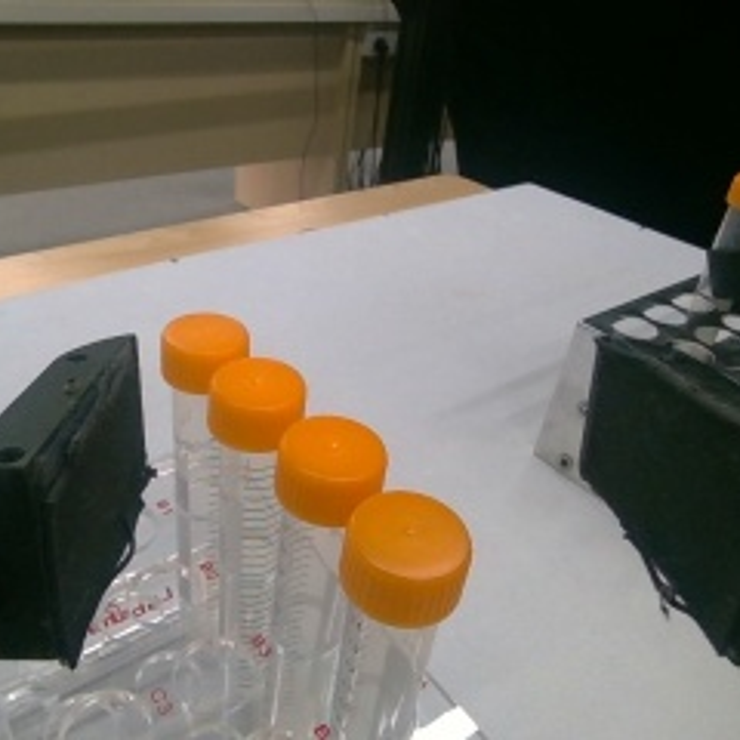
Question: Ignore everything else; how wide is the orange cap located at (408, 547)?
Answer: 2.0 cm

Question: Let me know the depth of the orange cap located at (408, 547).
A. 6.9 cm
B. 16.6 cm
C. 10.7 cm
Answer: C

